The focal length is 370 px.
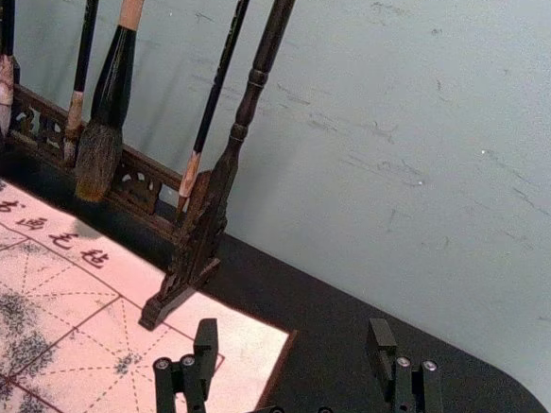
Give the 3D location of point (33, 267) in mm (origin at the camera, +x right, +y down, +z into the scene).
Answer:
(-197, 50, 300)

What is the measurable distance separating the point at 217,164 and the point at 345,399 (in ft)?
0.695

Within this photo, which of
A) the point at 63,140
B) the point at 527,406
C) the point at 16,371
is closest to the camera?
the point at 16,371

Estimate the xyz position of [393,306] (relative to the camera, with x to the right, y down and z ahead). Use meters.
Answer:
(0.135, 0.115, 0.423)

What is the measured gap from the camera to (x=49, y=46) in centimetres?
45.6

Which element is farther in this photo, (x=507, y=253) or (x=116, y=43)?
(x=507, y=253)

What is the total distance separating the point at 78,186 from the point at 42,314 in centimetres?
10.4

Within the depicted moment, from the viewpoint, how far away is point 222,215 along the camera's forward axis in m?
0.310

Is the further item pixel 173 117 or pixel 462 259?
pixel 173 117

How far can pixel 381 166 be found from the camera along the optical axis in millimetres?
383

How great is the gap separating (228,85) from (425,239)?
0.268m

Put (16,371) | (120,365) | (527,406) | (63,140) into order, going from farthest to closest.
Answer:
(527,406), (63,140), (120,365), (16,371)

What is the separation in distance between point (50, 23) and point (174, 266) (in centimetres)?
36.5

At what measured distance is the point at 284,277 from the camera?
0.418 meters

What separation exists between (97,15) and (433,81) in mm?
373

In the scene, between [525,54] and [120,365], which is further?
[525,54]

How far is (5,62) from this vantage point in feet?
1.054

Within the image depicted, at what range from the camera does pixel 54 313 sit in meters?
0.270

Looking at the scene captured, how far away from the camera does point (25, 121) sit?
0.385m

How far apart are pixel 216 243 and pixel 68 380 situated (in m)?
0.154

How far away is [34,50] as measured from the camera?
0.464 metres

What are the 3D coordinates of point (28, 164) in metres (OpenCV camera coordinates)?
(-0.276, -0.047, 0.414)

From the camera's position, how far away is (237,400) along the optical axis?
26.1 cm
